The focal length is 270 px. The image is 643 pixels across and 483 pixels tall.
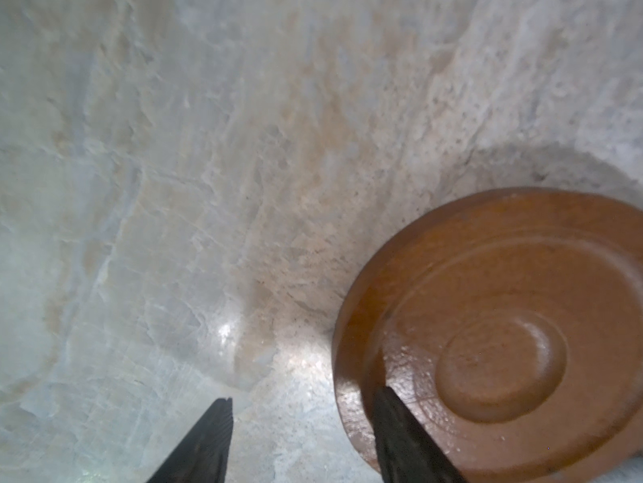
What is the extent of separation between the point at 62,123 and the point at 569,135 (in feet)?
0.475

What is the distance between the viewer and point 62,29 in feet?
0.231

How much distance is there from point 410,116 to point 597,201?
0.053 metres

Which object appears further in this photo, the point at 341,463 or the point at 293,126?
the point at 341,463

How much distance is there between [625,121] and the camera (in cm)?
8.0

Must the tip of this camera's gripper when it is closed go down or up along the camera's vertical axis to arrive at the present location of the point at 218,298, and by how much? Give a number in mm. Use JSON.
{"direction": "up", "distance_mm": 36}

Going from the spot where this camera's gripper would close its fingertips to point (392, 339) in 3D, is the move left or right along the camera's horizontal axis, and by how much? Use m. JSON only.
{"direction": "right", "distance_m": 0.028}

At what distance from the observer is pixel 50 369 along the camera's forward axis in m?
0.097

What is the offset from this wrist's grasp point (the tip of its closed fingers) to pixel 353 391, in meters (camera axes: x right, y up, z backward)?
(0.016, 0.007, 0.002)

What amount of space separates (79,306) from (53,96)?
63 mm

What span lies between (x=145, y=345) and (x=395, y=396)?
0.090 meters

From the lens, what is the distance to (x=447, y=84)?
76mm

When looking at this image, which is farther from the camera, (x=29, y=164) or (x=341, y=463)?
(x=341, y=463)

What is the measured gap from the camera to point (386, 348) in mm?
88

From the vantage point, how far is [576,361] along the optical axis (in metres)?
0.090

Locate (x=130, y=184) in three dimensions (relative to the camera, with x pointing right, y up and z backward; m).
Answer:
(-0.059, 0.016, -0.081)

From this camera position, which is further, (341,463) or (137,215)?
(341,463)

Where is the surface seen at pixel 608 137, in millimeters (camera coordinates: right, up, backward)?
(79, 27, -81)

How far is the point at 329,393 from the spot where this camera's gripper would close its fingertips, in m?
0.012

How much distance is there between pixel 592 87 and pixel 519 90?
19 millimetres

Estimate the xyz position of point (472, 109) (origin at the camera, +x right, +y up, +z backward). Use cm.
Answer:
(4.1, 3.4, -7.8)

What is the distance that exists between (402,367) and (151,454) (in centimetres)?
11.1

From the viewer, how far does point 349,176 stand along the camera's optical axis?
0.082 meters

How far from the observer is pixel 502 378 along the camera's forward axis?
94 millimetres

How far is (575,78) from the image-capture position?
0.077m
